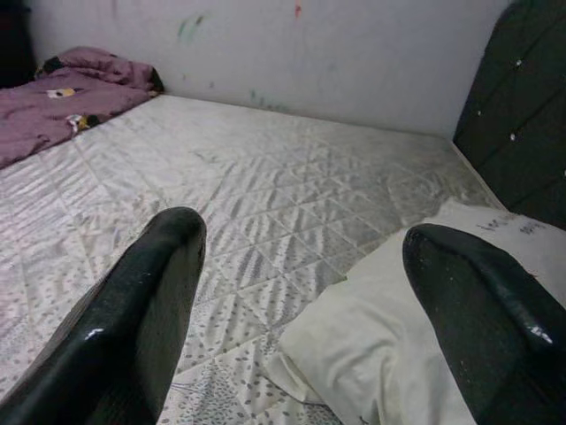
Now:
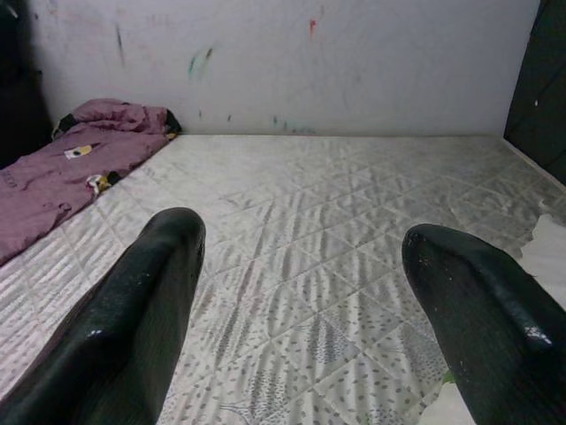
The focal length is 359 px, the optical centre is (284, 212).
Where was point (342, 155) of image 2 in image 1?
[307, 133]
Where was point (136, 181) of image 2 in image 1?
[114, 128]
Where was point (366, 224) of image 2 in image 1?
[312, 189]
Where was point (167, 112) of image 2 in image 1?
[152, 69]
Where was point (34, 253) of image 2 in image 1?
[12, 172]
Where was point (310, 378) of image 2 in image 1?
[237, 287]
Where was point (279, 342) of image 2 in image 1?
[218, 261]
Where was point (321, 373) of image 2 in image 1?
[246, 285]
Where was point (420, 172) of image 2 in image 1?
[371, 156]
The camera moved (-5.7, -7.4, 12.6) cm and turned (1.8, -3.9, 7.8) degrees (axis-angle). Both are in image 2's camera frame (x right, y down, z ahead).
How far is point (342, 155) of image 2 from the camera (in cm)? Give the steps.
In image 1: (307, 133)
Lens distortion: small
With the camera's turn undone = (307, 133) rotated by (-1.8, 3.9, -7.8) degrees = (321, 140)
Shift in x = 321 - 342 = -21 px
Pixels from centre = 321 - 284 = 37 px
Depth = (focal length × move right - pixels from centre × move ahead) / shift = (359 × (-5.7) - 37 × 12.6) / (-21) = (-2046.3 - 466.2) / (-21) = -2512.5 / (-21) = 119.6 cm
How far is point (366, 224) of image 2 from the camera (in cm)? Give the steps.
In image 1: (312, 189)
Lens distortion: small
With the camera's turn undone = (312, 189) rotated by (-1.8, 3.9, -7.8) degrees = (334, 195)
Shift in x = 334 - 366 = -32 px
Pixels from centre = 334 - 284 = 50 px
Depth = (focal length × move right - pixels from centre × move ahead) / shift = (359 × (-5.7) - 50 × 12.6) / (-32) = (-2046.3 - 630) / (-32) = -2676.3 / (-32) = 83.6 cm
